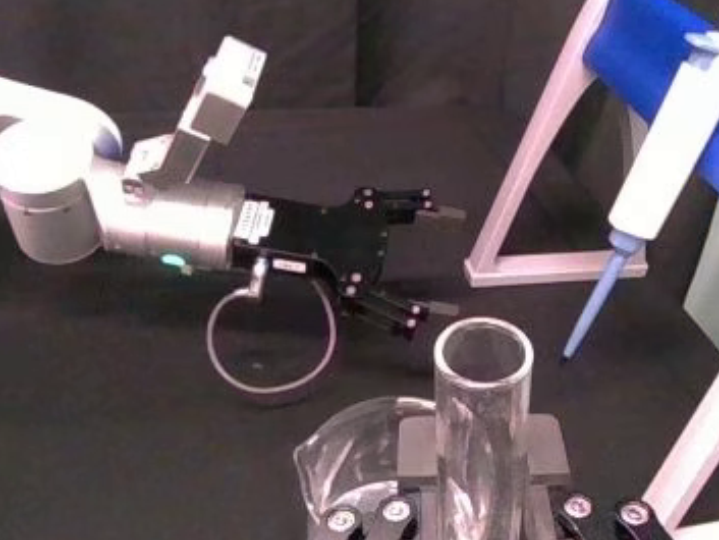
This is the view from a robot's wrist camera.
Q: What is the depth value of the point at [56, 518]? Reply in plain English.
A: Maybe 48.7 centimetres.
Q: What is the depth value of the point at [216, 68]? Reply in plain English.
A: Maybe 40.6 centimetres.
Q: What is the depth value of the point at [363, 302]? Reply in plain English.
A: Maybe 51.1 centimetres.
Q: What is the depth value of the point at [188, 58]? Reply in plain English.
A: Maybe 89.2 centimetres.
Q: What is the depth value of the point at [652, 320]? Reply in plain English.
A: Maybe 66.1 centimetres.
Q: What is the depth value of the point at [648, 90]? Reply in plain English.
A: Maybe 49.0 centimetres.
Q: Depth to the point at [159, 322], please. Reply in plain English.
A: About 62.3 centimetres.
